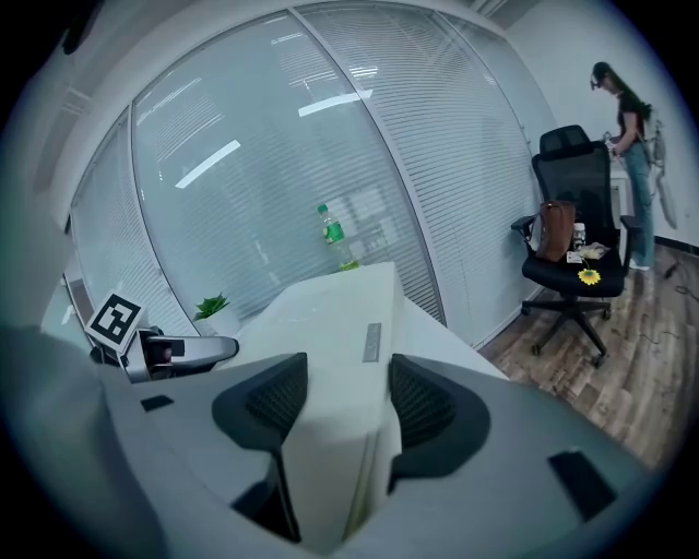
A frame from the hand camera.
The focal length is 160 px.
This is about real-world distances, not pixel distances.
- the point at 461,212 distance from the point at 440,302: 41.9 centimeters.
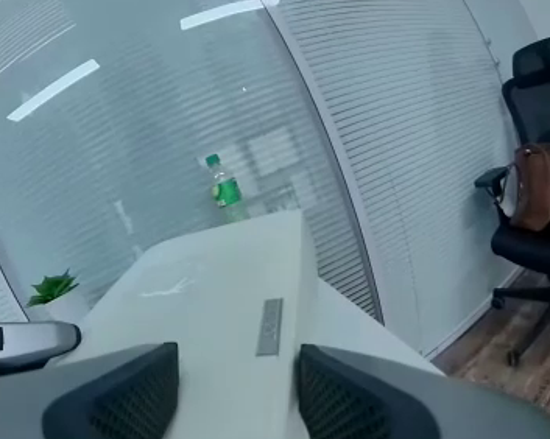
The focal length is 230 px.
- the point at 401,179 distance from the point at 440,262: 37.5 centimeters.
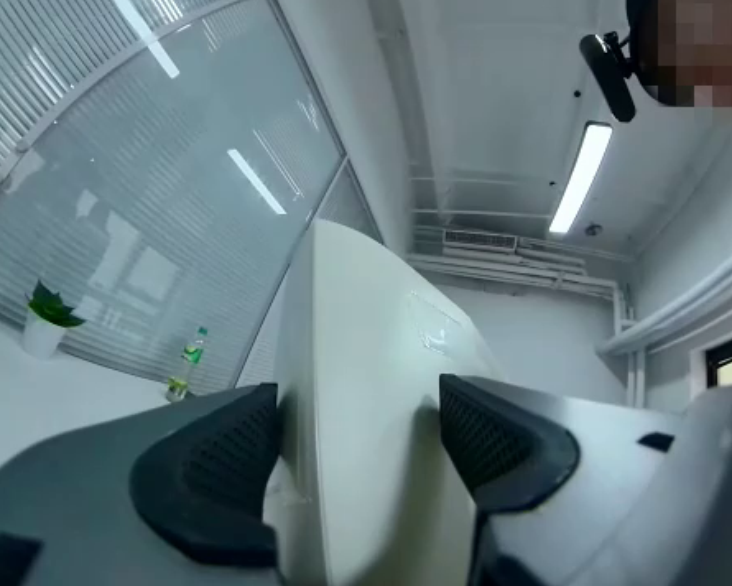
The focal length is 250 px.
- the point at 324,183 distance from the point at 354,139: 48.9 centimeters.
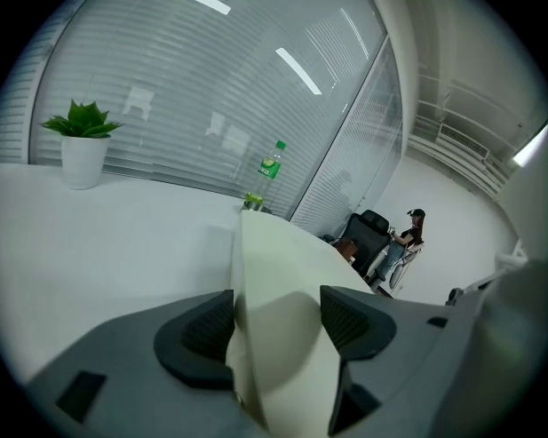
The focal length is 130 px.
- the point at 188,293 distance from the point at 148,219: 15.3 centimeters.
